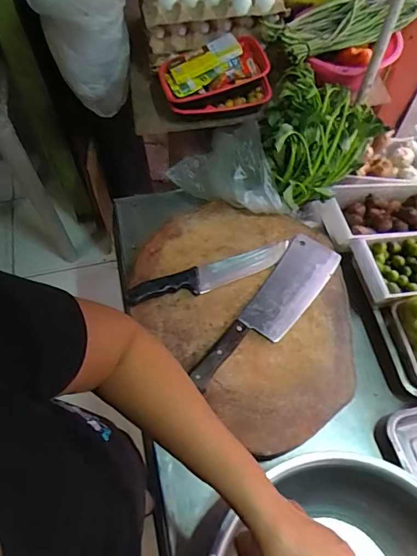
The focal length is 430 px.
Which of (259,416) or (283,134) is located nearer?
(259,416)

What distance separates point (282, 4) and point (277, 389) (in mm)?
745

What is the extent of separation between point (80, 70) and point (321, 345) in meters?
0.747

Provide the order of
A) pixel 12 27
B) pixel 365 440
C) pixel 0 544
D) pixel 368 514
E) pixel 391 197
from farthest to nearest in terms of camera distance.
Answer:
pixel 12 27, pixel 391 197, pixel 365 440, pixel 368 514, pixel 0 544

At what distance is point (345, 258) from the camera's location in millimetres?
820

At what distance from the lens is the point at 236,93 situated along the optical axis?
84.8 centimetres

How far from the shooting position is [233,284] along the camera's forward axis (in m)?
0.771

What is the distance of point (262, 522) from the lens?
15.01 inches

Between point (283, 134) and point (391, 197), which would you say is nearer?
point (283, 134)

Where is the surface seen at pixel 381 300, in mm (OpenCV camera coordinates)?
(304, 40, 764)

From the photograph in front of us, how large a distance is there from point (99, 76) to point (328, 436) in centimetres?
84.3

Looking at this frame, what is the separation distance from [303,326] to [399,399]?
227 mm

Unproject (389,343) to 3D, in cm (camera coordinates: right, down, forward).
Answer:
(32.7, 11.8, 78.5)

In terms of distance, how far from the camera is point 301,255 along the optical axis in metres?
0.800

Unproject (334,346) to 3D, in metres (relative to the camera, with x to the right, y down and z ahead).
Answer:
(0.211, 0.114, 0.730)

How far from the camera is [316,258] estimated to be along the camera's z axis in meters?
0.795

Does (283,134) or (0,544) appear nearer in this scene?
(0,544)

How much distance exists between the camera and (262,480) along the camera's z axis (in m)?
0.404

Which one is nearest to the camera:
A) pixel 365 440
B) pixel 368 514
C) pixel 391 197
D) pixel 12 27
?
pixel 368 514

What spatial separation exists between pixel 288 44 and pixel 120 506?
2.780 ft

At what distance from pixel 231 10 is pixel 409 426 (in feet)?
2.733

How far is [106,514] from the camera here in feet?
1.752

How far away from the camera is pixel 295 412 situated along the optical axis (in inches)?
26.94
